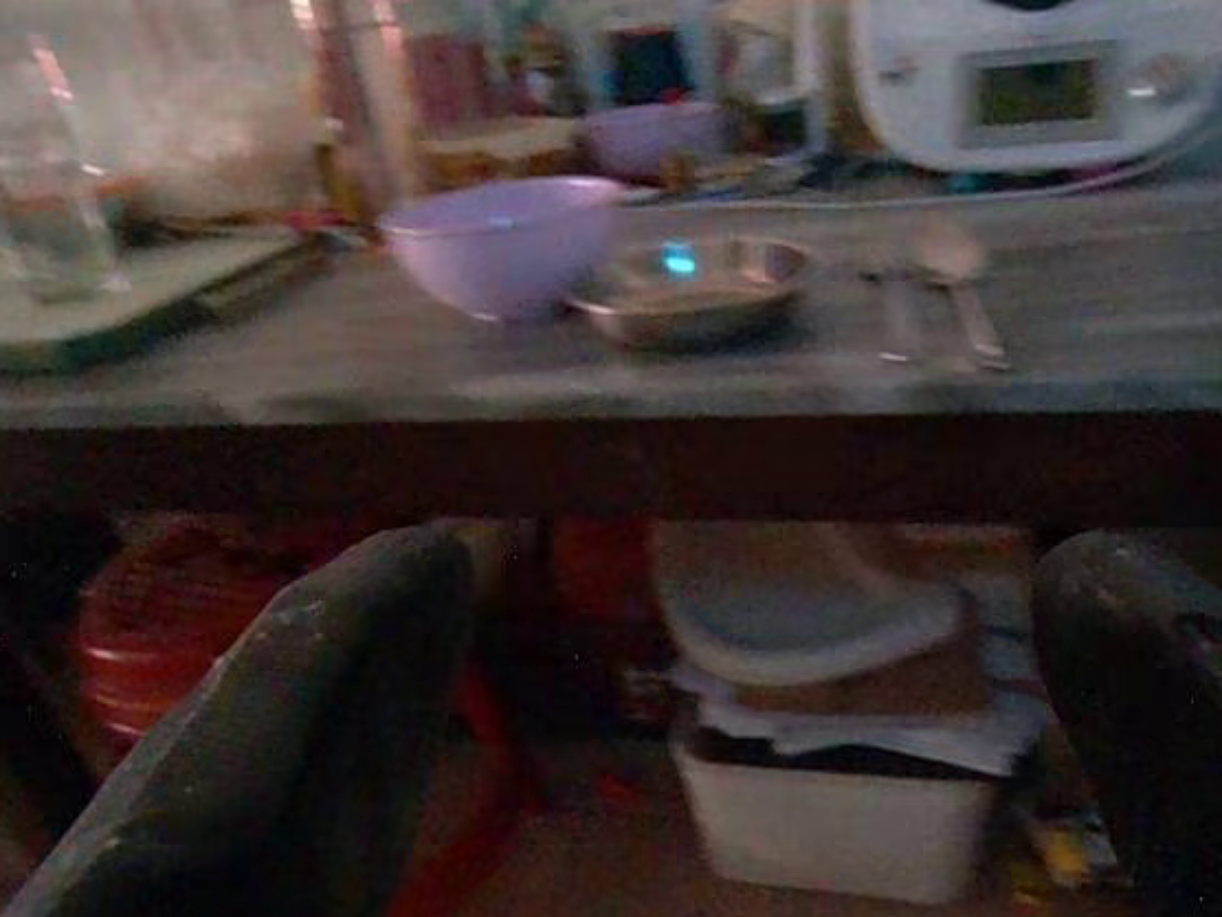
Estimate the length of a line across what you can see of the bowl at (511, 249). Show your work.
Real size ≈ 12.0 cm
Edge pixels: (399, 260), (609, 241)
Size in pixels = √((609 - 399)² + (260 - 241)²) = 211 px
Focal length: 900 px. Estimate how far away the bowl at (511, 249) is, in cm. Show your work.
Distance = focal length · real size / size in pixels = 900 · 12.0 / 211 = 51.2 cm
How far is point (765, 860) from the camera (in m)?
0.96
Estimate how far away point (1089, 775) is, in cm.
8.9
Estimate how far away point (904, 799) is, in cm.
86.8
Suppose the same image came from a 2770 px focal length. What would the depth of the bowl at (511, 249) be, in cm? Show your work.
Distance = focal length · real size / size in pixels = 2770 · 12.0 / 211 = 157.5 cm
